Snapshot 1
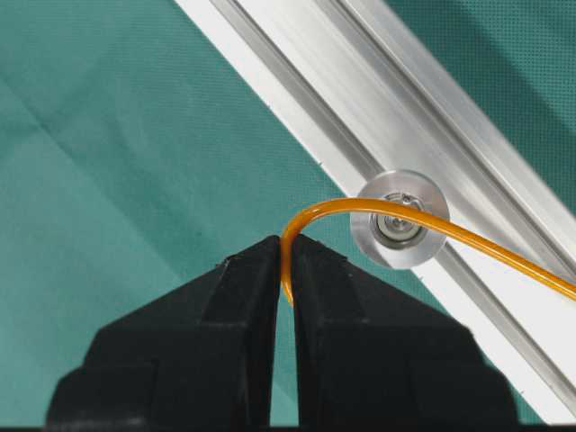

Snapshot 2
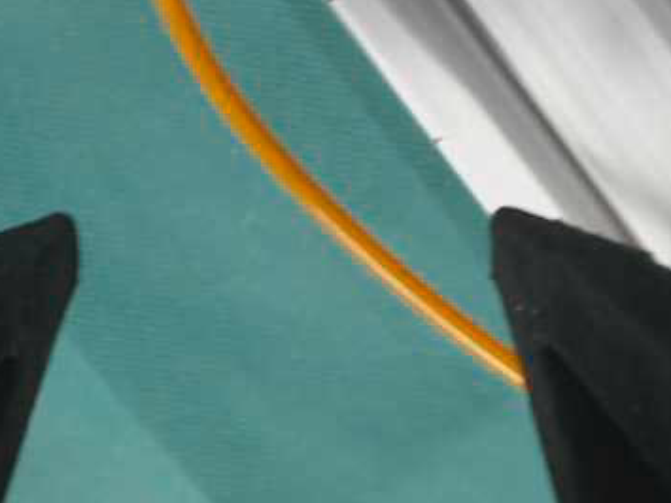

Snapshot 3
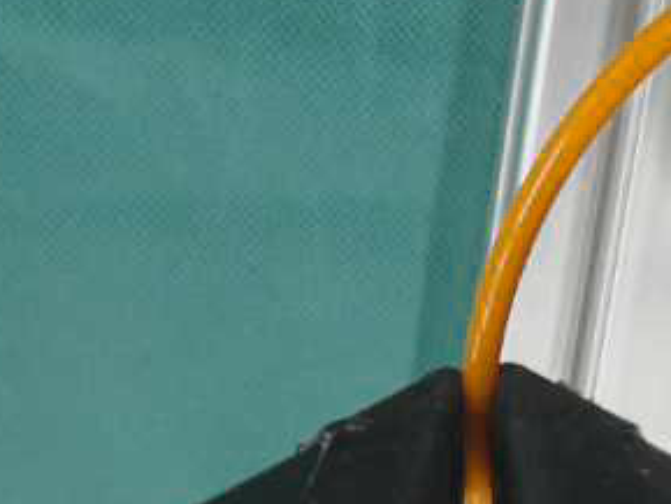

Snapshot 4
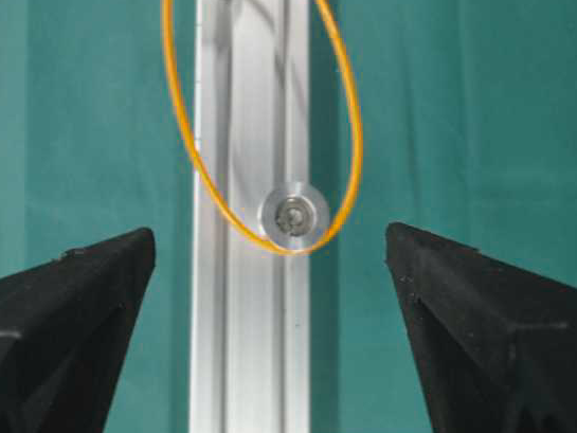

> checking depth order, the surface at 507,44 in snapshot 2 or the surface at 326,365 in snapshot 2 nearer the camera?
surface at 507,44 in snapshot 2
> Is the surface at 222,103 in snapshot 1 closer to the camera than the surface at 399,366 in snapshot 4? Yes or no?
Yes
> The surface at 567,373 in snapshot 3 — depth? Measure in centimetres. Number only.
25.0
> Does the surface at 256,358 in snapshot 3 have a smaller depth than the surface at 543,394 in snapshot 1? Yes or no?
No
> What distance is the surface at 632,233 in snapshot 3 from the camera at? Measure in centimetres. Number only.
24.2
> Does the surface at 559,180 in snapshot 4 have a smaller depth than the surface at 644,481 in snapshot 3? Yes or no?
No
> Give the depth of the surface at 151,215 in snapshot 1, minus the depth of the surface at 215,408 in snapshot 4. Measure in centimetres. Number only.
-6.9
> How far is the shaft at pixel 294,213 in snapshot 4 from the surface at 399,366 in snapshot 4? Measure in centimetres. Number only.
12.5
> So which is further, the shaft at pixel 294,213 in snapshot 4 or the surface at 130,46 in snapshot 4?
surface at 130,46 in snapshot 4
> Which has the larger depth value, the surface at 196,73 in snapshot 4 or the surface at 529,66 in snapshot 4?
surface at 529,66 in snapshot 4
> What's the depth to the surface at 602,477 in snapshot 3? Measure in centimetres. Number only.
11.0
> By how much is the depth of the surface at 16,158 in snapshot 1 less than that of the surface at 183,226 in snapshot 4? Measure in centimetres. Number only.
8.9
